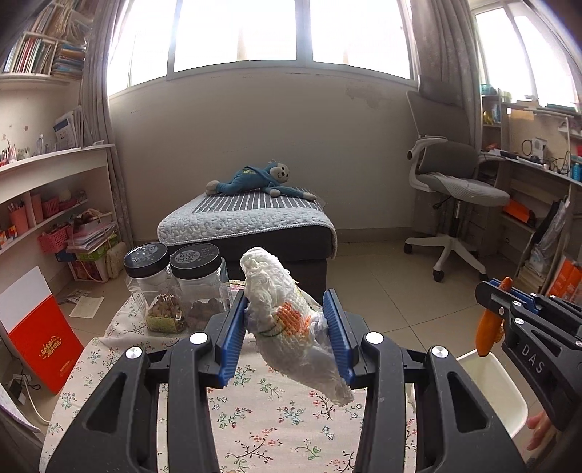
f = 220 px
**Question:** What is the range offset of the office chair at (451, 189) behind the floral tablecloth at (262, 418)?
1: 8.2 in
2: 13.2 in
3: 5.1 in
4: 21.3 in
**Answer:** 4

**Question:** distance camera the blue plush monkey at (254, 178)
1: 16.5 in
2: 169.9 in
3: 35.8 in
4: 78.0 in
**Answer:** 3

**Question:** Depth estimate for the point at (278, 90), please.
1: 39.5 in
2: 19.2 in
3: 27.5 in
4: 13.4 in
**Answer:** 1

